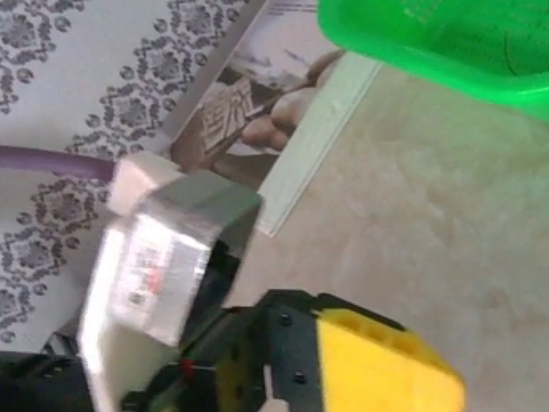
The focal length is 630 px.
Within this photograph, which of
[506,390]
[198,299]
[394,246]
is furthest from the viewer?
[394,246]

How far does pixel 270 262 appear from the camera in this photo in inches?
20.19

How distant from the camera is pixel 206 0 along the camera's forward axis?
671 millimetres

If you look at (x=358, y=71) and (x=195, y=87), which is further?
(x=195, y=87)

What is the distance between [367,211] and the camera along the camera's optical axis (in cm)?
46.6

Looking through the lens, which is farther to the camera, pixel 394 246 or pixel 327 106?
pixel 327 106

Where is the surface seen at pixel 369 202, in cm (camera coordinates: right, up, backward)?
(7.2, 0.3, -46.9)

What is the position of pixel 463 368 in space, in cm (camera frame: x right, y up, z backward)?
(10.9, -9.3, -35.4)

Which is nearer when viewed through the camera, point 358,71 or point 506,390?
point 506,390

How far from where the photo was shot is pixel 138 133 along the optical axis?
0.68m

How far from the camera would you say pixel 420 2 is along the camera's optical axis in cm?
49.2

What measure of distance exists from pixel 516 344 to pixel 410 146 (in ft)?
0.59

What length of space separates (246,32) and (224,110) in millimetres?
102

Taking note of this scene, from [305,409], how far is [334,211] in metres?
0.25

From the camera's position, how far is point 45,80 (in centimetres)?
61.4

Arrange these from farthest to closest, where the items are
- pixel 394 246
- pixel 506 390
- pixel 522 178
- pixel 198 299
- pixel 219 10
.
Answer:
1. pixel 219 10
2. pixel 394 246
3. pixel 522 178
4. pixel 506 390
5. pixel 198 299

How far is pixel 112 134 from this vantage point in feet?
2.18

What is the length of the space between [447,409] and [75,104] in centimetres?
51.1

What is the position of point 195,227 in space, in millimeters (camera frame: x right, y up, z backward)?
(-21, -6, -167)

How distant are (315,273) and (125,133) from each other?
301 millimetres

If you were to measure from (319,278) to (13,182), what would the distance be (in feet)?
1.11

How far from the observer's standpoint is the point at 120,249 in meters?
0.17

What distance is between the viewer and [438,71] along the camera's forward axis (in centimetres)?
34.3
